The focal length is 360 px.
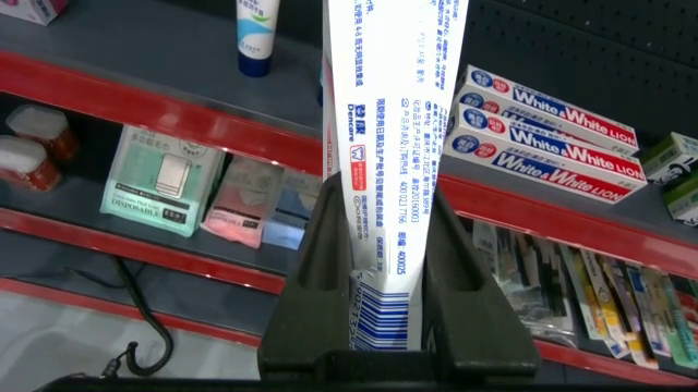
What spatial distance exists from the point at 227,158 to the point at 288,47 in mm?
404

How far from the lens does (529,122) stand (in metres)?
0.402

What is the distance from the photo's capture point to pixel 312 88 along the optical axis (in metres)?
0.389

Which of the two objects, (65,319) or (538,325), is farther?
(65,319)

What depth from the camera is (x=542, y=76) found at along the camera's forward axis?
537mm

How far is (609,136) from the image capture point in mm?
390

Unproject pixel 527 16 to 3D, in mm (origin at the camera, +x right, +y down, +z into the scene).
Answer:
(267, -260, 503)

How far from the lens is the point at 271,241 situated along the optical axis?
2.355 ft

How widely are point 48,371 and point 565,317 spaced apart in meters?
1.236

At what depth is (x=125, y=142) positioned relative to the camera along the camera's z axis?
67.1 cm

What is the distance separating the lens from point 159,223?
68.4cm

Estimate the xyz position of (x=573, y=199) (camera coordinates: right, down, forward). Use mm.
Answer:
(250, 1, 381)

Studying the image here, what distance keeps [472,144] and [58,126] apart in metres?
0.744

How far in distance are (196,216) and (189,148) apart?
130 mm

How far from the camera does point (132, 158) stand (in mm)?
672

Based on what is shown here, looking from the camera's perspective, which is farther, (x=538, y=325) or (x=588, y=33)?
(x=538, y=325)

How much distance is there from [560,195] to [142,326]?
1.069m

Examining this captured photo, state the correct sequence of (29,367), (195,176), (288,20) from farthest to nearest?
1. (29,367)
2. (195,176)
3. (288,20)

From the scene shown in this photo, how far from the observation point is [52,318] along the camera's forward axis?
97.5 cm

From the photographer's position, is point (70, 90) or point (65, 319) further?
point (65, 319)

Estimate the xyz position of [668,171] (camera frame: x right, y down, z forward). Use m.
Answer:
(0.391, -0.033, 0.420)

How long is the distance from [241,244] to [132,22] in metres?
0.433

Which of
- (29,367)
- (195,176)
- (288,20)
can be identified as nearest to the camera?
(288,20)
